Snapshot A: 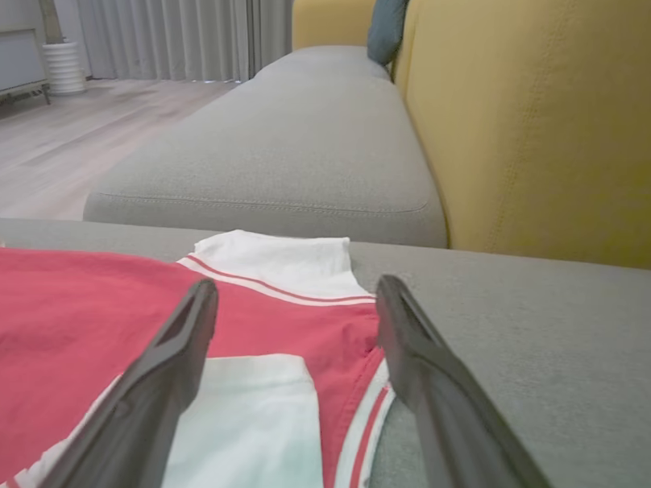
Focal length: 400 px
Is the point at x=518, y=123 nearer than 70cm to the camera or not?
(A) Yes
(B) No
A
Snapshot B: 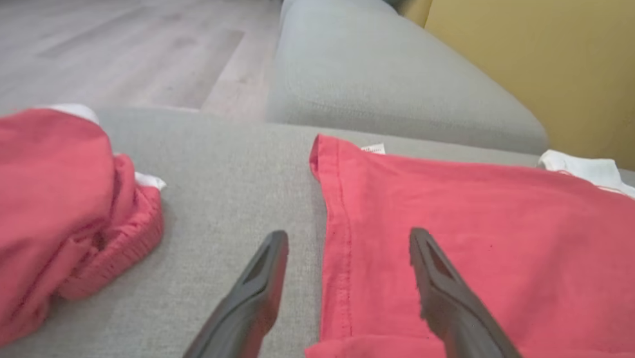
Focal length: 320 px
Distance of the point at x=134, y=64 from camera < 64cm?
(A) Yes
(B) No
B
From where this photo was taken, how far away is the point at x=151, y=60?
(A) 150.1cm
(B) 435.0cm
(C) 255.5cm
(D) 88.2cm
A
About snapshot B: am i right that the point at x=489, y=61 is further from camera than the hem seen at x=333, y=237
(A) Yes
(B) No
A
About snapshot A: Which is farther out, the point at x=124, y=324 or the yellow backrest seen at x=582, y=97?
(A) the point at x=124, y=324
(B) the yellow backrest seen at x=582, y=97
B
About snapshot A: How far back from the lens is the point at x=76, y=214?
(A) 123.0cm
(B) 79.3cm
A
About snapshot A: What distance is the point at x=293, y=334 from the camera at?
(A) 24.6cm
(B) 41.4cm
A
